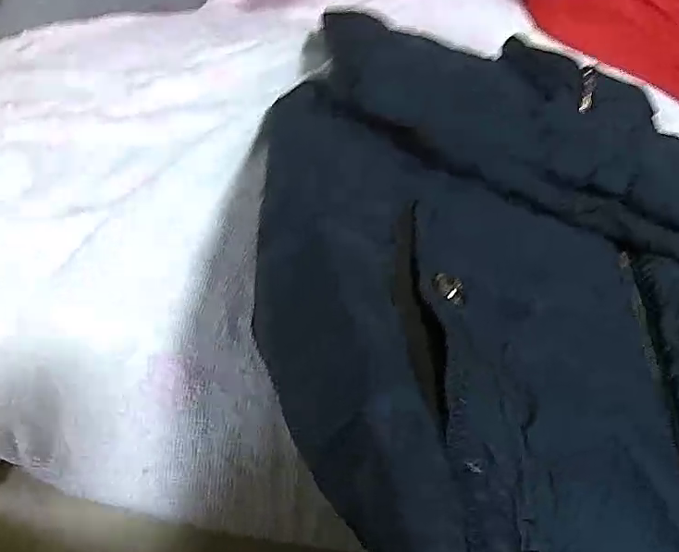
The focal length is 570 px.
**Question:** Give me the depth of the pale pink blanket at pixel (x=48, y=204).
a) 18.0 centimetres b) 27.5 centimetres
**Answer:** b

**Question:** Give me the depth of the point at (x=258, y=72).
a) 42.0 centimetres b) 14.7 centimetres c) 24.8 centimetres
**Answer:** a

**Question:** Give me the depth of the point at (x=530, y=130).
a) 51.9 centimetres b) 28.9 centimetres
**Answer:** b

